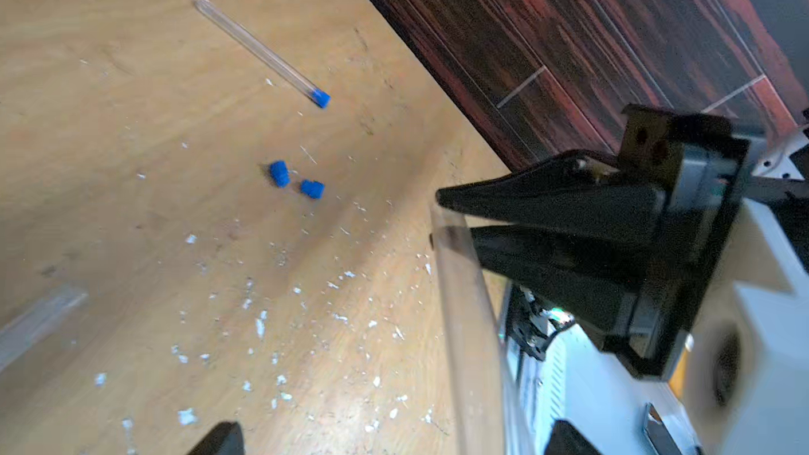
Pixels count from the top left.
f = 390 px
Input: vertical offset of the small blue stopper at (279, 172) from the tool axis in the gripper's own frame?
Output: Go 0.037 meters down.
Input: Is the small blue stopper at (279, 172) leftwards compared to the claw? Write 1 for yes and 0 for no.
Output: 1
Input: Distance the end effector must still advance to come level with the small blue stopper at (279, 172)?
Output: Around 0.285 meters forward.
